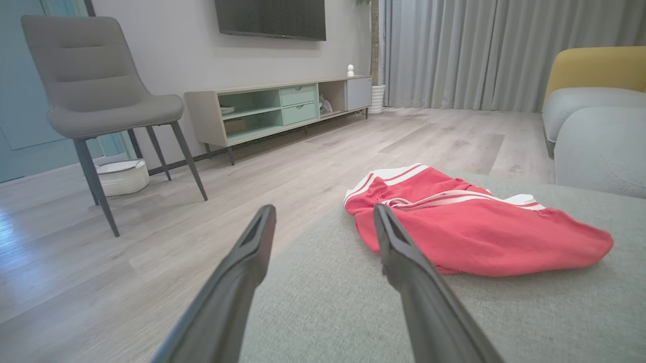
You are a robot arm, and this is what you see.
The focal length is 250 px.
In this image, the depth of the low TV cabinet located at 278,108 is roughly 2.0 m.
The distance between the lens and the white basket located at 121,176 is 1.4 m.
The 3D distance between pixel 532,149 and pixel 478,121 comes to 1.0 m.
